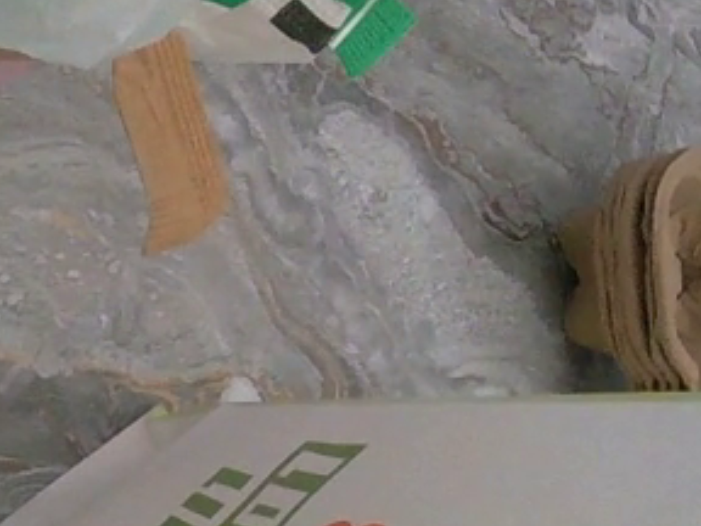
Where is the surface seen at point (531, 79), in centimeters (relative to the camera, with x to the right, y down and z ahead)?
(8.6, -8.8, 48.1)

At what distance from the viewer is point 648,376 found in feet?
1.411

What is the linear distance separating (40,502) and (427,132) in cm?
23.5

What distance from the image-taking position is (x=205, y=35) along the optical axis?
129 millimetres

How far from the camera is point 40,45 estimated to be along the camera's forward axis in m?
0.115

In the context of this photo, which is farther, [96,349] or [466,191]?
[466,191]

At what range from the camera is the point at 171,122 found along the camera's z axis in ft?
0.404

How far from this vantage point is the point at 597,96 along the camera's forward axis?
20.13 inches

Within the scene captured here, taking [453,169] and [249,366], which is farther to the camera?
[453,169]

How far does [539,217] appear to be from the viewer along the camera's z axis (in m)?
0.475

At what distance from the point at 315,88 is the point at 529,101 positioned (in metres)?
0.129

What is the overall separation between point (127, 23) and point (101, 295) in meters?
0.231

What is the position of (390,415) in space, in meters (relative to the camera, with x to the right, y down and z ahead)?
(0.010, 0.039, 0.245)

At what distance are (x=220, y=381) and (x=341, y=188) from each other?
0.099 meters

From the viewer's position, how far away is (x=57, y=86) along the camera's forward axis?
1.069ft

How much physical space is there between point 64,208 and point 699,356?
285mm

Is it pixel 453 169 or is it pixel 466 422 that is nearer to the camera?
pixel 466 422

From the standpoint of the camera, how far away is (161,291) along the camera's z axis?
344 millimetres

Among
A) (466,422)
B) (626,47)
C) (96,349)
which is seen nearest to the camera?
(466,422)

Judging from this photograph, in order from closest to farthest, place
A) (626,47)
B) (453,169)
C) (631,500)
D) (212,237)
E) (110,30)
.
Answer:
(110,30), (631,500), (212,237), (453,169), (626,47)

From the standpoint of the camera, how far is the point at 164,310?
1.130 feet

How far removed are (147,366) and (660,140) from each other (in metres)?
0.329

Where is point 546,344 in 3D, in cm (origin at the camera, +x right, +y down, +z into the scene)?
(9.2, 3.9, 47.1)
